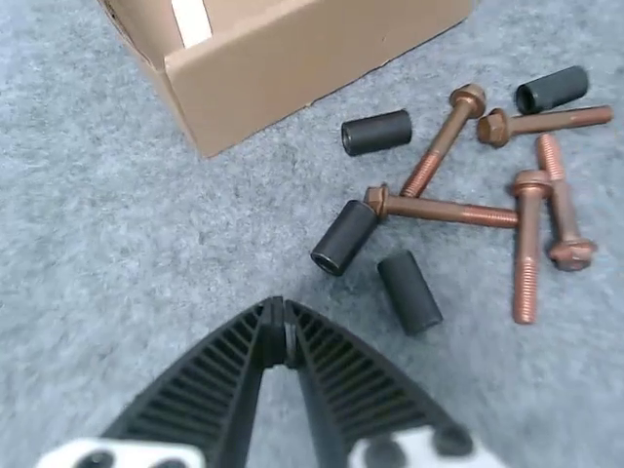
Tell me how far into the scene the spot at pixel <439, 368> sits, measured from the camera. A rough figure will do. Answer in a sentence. The camera is separated from the spot at pixel <439, 368> by 198 millimetres.
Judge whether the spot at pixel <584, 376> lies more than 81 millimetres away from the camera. Yes
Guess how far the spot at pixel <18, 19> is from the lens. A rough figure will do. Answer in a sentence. The z-distance from the camera to the spot at pixel <18, 19> is 283 millimetres.
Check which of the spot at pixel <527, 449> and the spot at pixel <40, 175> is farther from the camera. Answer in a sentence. Between the spot at pixel <40, 175> and the spot at pixel <527, 449>, the one that lies farther from the camera is the spot at pixel <40, 175>.
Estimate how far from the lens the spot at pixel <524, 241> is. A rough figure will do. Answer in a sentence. Relative to the camera, the spot at pixel <524, 241> sits at a depth of 210 millimetres.
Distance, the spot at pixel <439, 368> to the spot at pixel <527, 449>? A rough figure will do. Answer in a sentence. The estimated distance from the spot at pixel <527, 449> to the spot at pixel <439, 368> is 47 millimetres.
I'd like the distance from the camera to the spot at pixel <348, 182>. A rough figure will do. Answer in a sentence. From where the picture was taken, the spot at pixel <348, 182> is about 233 millimetres away.
